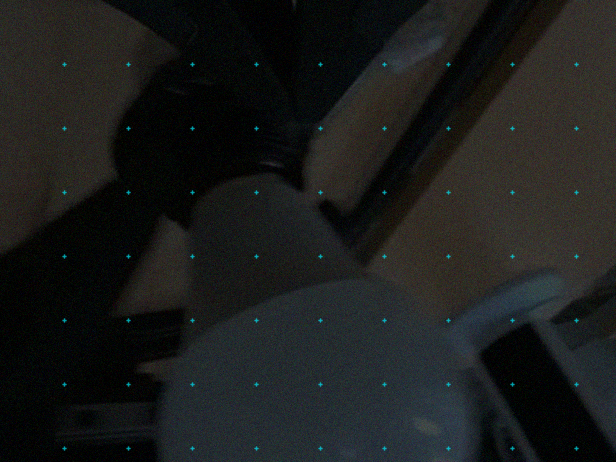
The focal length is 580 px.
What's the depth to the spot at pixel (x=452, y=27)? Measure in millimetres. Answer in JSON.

{"estimate_mm": 441}

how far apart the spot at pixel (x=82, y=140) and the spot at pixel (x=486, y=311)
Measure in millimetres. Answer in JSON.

{"estimate_mm": 787}

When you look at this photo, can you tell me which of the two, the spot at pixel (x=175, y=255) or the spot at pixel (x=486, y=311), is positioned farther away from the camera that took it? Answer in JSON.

{"estimate": "spot at pixel (x=486, y=311)"}

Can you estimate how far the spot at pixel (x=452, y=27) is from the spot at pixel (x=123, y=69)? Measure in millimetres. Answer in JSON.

{"estimate_mm": 249}

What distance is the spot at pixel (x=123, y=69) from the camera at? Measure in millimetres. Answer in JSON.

{"estimate_mm": 361}

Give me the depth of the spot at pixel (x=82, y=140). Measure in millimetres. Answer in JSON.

{"estimate_mm": 393}

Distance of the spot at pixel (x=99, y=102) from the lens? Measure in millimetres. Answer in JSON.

{"estimate_mm": 373}

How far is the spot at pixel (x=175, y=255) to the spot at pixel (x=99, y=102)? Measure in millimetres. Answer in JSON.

{"estimate_mm": 198}

